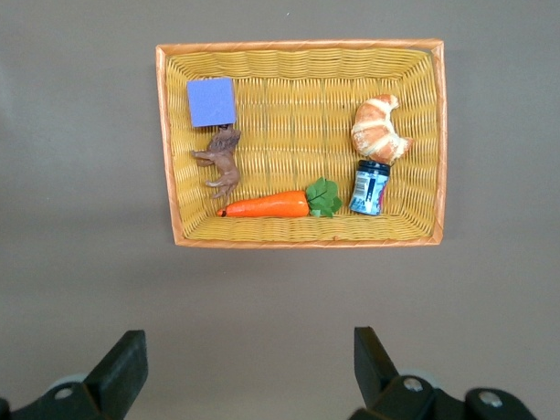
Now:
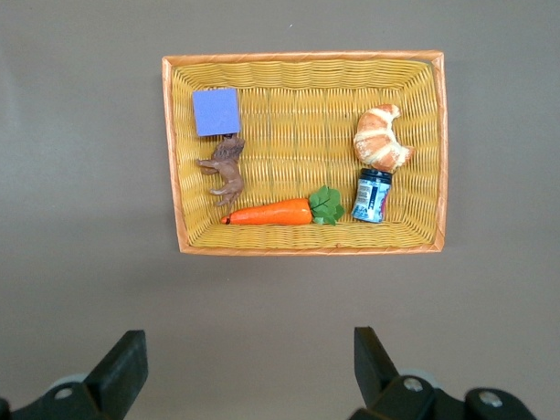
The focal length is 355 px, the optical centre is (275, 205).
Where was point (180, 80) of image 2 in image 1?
[174, 70]
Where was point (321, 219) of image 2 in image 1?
[318, 212]
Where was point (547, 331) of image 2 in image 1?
[545, 325]
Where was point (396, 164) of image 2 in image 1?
[394, 156]
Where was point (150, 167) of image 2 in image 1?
[145, 159]
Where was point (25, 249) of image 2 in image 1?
[19, 242]
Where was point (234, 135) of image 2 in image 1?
[230, 126]
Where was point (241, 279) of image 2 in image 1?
[238, 272]
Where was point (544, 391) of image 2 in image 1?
[541, 384]
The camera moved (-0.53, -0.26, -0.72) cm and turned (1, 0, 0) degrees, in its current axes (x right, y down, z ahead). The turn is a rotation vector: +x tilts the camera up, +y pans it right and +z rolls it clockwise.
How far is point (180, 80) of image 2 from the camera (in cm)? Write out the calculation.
In image 1: (174, 70)
Lens distortion: small
With the camera's turn undone = (174, 70) rotated by (-1, 0, 0) degrees = (175, 77)
Shift in x = 175 - 180 = -5 px, too small to triangulate
Depth ≈ 50.4 cm
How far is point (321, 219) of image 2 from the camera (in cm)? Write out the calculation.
In image 1: (318, 212)
Lens distortion: small
With the camera's turn undone = (318, 212) rotated by (-1, 0, 0) degrees = (318, 218)
Shift in x = 318 - 321 = -3 px, too small to triangulate
Depth ≈ 54.4 cm
